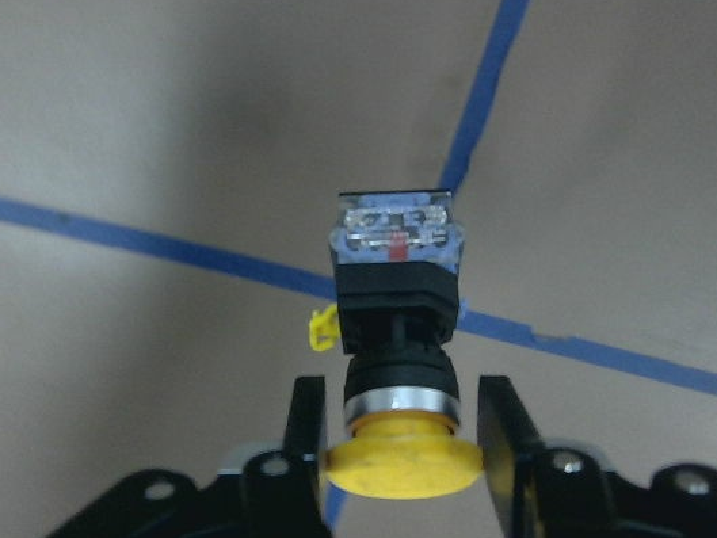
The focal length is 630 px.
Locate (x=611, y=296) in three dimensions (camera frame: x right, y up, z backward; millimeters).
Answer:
(105, -11, -263)

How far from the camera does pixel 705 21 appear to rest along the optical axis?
0.788 feet

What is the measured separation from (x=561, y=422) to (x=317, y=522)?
8.22 inches

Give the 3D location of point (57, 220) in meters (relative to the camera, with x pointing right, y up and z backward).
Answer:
(-0.121, 0.020, -0.254)

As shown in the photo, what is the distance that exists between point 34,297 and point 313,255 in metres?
0.116

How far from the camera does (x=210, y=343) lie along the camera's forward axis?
0.265 meters

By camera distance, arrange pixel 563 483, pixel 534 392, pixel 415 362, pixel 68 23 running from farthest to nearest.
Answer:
pixel 534 392 → pixel 68 23 → pixel 415 362 → pixel 563 483

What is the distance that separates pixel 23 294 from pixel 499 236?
0.643 feet

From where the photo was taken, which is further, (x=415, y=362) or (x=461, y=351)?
(x=461, y=351)

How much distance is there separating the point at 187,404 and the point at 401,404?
0.152 m

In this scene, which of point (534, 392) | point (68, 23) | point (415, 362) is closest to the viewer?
point (415, 362)

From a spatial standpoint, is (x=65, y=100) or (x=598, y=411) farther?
(x=598, y=411)

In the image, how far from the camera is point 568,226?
25.6cm

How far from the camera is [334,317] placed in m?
0.182

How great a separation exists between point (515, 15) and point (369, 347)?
0.503ft

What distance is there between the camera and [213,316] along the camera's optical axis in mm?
263

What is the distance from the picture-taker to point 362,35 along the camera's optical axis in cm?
24.0

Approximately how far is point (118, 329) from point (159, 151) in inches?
3.01

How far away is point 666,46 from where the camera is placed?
24.2 cm

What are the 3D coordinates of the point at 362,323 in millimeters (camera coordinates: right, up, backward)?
(1, -14, -161)

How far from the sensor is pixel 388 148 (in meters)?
0.249

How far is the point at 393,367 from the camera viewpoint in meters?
0.148
